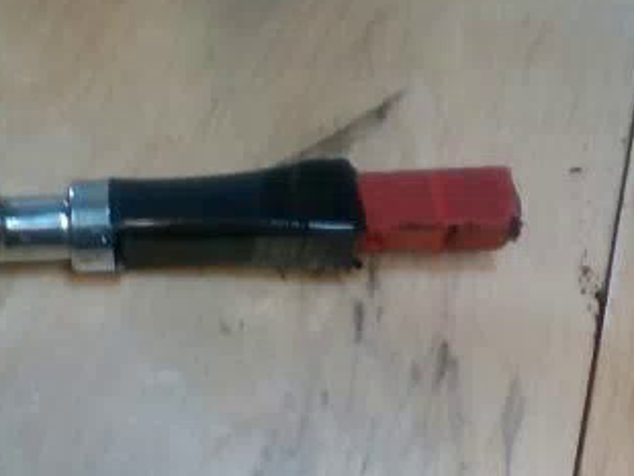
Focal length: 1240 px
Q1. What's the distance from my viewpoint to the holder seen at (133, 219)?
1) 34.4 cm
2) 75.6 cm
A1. 1

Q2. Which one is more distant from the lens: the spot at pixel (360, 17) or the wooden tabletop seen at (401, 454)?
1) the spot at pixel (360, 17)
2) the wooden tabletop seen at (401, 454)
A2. 1

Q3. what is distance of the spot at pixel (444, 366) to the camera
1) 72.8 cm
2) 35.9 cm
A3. 2

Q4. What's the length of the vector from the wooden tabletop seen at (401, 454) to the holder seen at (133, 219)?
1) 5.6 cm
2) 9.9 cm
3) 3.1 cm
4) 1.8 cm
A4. 2

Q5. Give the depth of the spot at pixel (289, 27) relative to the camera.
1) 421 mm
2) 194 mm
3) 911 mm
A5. 1

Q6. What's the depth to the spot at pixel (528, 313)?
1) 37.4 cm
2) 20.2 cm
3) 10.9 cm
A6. 1

